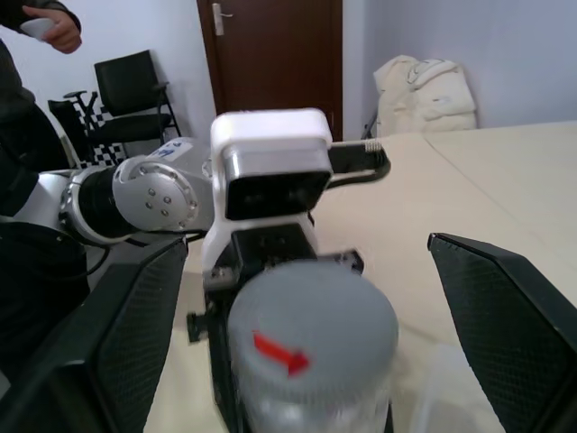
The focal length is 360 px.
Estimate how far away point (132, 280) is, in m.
0.07
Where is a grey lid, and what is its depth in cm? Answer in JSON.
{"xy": [317, 308], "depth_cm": 9.6}
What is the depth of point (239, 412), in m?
0.11
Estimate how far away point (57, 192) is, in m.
0.30
